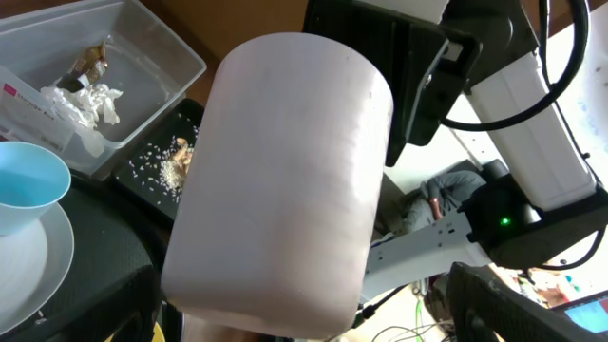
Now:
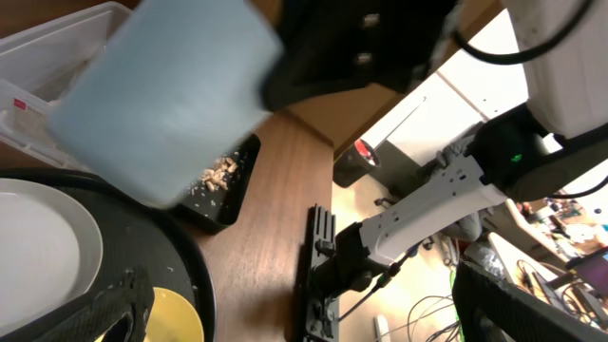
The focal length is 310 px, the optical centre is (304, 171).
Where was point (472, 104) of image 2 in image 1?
[462, 142]
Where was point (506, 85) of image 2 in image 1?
hidden
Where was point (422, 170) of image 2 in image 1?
[405, 198]
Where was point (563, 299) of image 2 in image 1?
out of view
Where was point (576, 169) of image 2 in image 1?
[562, 246]
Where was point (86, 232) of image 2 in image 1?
[59, 233]
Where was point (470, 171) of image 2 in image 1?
[460, 227]
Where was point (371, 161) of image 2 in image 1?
hidden
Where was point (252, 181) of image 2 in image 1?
hidden
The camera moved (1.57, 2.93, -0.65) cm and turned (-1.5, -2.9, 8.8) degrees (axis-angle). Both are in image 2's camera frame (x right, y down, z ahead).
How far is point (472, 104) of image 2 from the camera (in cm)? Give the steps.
Match in image 1: (462, 142)
Lens distortion: small
Without the rotation = (462, 142) rotated by (1.5, 2.9, -8.8) degrees = (476, 107)
Shift in x = 476 − 472 = 4 px, too small to triangulate
Depth ≈ 264.8 cm
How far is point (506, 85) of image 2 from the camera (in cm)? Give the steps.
Match in image 1: hidden, so can't triangulate
Depth ≈ 252.5 cm
